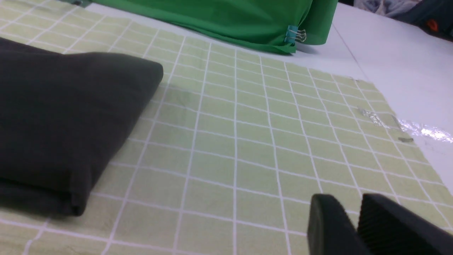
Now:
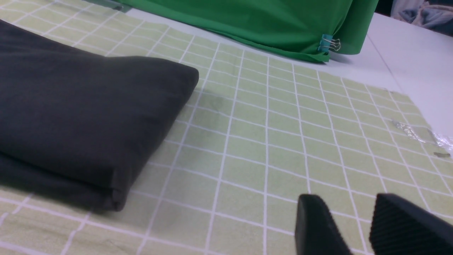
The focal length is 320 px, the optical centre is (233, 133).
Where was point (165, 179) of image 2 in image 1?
[129, 179]
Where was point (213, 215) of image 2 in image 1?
[181, 213]
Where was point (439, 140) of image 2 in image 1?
[402, 125]
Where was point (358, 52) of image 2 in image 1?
[324, 42]
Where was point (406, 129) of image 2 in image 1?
[372, 116]
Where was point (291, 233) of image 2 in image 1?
[261, 226]
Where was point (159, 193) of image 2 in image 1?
[124, 194]
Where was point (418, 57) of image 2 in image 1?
[382, 46]
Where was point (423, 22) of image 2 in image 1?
[386, 12]
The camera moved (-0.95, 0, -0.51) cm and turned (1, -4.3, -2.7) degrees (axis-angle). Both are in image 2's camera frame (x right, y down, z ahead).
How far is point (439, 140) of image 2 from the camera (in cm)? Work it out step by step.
In image 1: (402, 125)
Lens distortion: small
Without the rotation = (402, 125) rotated by (-1, 4.3, 2.7) degrees = (434, 139)
Disparity in x = 434 − 439 = -5 px, too small to triangulate
Estimated depth ≈ 51.6 cm
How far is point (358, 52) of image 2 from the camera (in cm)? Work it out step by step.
In image 1: (324, 42)
Lens distortion: small
Without the rotation = (324, 42) rotated by (-1, 4.3, 2.7) degrees = (354, 51)
Disparity in x = 354 − 358 = -4 px, too small to triangulate
Estimated depth ≈ 70.1 cm
